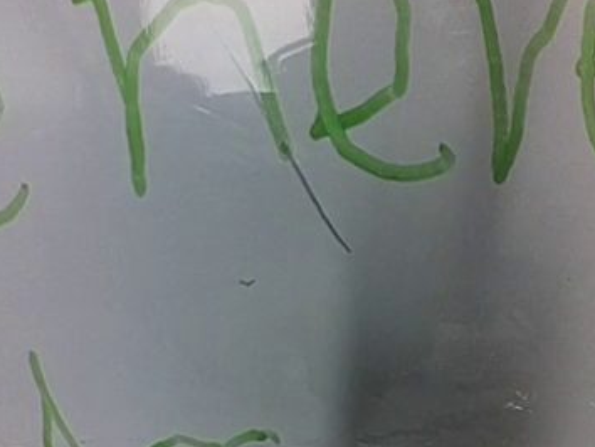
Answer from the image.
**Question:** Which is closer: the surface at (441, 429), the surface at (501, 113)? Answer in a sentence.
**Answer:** The nearer one is the surface at (501, 113).

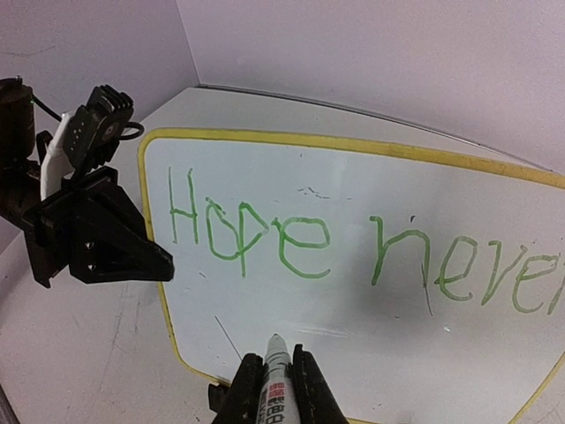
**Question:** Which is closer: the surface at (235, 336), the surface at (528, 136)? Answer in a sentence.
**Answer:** The nearer one is the surface at (235, 336).

